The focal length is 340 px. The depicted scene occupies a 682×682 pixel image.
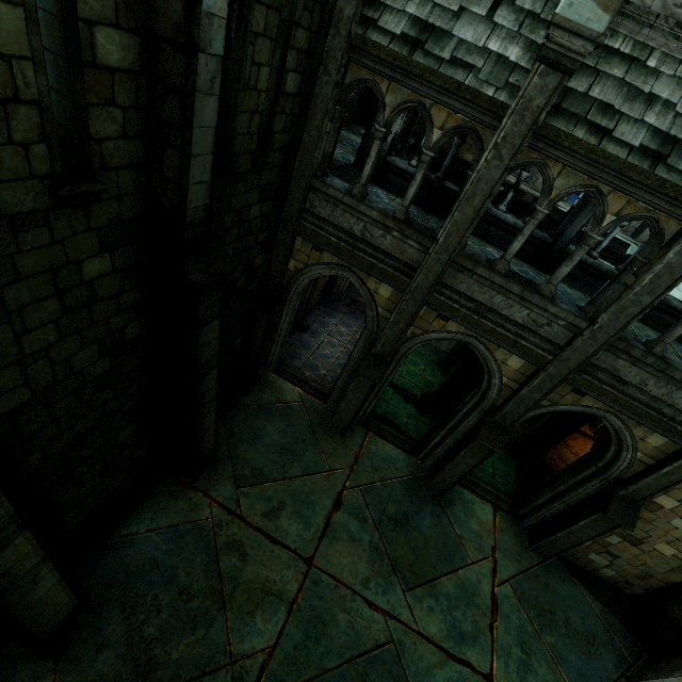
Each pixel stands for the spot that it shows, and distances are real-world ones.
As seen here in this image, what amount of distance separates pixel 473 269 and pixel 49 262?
6.33 m

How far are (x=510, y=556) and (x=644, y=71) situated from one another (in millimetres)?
10455

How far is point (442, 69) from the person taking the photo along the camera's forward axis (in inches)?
206

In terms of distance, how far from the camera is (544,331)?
6.79 meters

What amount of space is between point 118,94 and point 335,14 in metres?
4.02

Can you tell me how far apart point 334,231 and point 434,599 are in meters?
8.41

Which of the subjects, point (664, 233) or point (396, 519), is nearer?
point (664, 233)

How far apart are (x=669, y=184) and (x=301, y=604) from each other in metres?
9.45

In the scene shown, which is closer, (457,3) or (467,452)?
(457,3)

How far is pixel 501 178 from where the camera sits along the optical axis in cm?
556

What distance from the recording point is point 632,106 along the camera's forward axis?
16.4ft

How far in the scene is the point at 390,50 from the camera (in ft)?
17.7

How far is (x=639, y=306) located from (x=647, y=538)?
6.25 m

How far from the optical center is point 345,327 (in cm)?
1414

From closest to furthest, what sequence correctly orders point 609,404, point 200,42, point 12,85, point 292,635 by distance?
point 12,85 < point 200,42 < point 292,635 < point 609,404

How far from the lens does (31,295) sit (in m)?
3.41

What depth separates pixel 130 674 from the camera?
530 cm

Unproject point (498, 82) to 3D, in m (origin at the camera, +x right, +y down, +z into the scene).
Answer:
(2.38, -3.91, 5.16)

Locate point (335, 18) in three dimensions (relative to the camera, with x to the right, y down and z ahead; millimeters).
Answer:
(-92, -5063, 5355)

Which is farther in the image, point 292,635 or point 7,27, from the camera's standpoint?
point 292,635

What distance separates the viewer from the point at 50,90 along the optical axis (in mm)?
2930

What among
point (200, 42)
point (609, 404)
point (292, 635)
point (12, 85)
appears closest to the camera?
point (12, 85)

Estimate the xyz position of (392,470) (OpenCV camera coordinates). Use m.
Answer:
(1.47, 3.67, 9.67)
